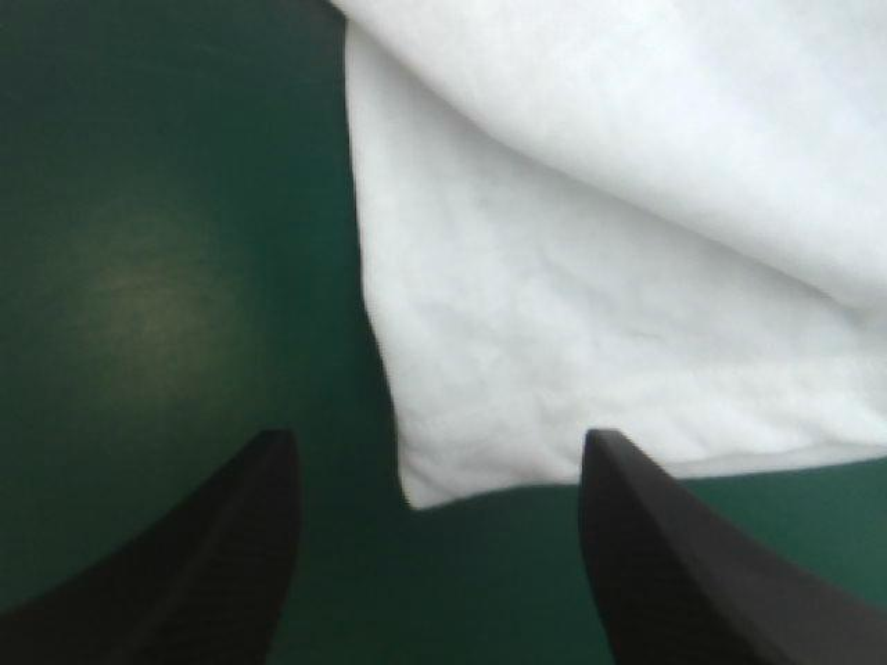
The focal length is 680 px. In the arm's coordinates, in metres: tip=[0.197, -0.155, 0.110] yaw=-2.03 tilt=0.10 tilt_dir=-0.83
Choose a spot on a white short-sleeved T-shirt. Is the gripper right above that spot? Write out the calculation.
White short-sleeved T-shirt: at (596, 277)
Spot straight below the gripper: (439, 411)
Offset right in the image ≈ 0.033 m
Offset up in the image ≈ 0.028 m
Image right, in the arm's axes = (cos(yaw), sin(yaw)) = (cos(-2.03), sin(-2.03)) = (-0.443, -0.896)
Image up, in the arm's axes = (-sin(yaw), cos(yaw)) = (0.896, -0.443)
Move = offset right × image right + offset up × image up = 0.033 × (-0.443, -0.896) + 0.028 × (0.896, -0.443) = (0.010, -0.042) m
Goal = tip + move = (0.197, -0.155) + (0.010, -0.042) = (0.207, -0.197) m
Length of the move = √(0.010² + (-0.042)²) = 0.043 m
Lined up (within 0.02 m)? 0.043 ≥ 0.02, so no
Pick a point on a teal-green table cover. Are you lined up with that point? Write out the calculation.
Teal-green table cover: at (154, 277)
Spot straight below the gripper: (439, 411)
Offset right in the image ≈ -0.057 m
Offset up in the image ≈ 0.031 m
Image right, in the arm's axes = (cos(yaw), sin(yaw)) = (cos(-2.03), sin(-2.03)) = (-0.443, -0.896)
Image up, in the arm's axes = (-sin(yaw), cos(yaw)) = (0.896, -0.443)
Move = offset right × image right + offset up × image up = -0.057 × (-0.443, -0.896) + 0.031 × (0.896, -0.443) = (0.053, 0.037) m
Goal = tip + move = (0.197, -0.155) + (0.053, 0.037) = (0.250, -0.118) m
Length of the move = √(0.053² + 0.037²) = 0.065 m
Lined up (within 0.02 m)? 0.065 ≥ 0.02, so no
